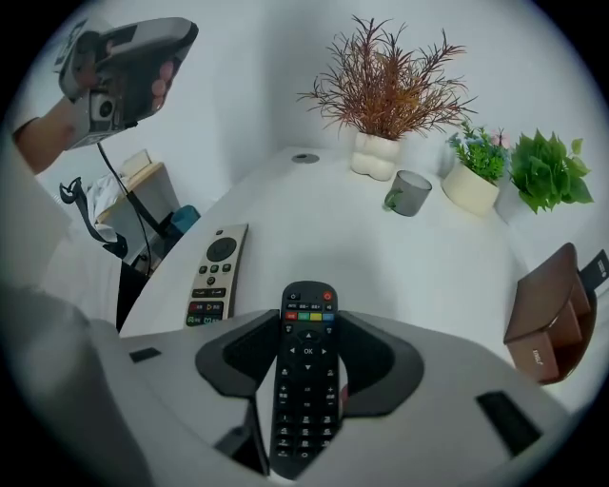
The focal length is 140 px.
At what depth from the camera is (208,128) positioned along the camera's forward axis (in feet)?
1.506

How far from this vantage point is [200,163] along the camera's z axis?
2.127 ft

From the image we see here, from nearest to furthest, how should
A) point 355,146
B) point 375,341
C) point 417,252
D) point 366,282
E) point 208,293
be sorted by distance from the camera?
point 375,341 → point 208,293 → point 366,282 → point 417,252 → point 355,146

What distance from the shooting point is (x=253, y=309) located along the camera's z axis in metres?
0.120

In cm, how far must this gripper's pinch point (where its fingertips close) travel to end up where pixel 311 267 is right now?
5.0

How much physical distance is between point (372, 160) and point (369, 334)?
283mm

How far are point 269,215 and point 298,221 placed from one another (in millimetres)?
44

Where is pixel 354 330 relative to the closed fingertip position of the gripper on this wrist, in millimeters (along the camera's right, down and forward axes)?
(36, 1, -28)

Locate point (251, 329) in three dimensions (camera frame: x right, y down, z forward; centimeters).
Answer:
(-3.1, 5.0, 7.2)

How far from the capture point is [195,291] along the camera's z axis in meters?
0.108

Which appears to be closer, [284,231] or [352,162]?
[284,231]

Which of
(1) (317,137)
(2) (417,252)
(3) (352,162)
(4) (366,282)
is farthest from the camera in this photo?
(1) (317,137)

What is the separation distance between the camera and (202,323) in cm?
9.1

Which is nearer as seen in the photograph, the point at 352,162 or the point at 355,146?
the point at 355,146

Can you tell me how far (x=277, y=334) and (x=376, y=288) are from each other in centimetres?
9.9

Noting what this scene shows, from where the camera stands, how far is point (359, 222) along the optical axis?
18.9 cm

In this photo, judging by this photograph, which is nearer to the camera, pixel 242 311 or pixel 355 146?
pixel 242 311

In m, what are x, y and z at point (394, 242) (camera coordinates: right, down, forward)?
(0.111, -0.001, 0.166)

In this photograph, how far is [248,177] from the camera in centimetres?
28.2

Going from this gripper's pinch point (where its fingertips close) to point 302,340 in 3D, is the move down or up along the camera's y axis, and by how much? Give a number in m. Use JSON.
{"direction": "down", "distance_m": 0.022}

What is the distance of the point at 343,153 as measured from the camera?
36.1 cm

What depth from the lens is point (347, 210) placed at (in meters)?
0.204

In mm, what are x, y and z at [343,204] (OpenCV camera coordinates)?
(58, -60, 214)

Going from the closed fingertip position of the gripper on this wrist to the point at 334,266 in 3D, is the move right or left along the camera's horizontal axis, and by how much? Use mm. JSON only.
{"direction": "right", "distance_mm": 36}

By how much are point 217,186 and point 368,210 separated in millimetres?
877

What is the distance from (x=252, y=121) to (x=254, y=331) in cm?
58.7

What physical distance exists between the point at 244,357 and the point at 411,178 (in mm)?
277
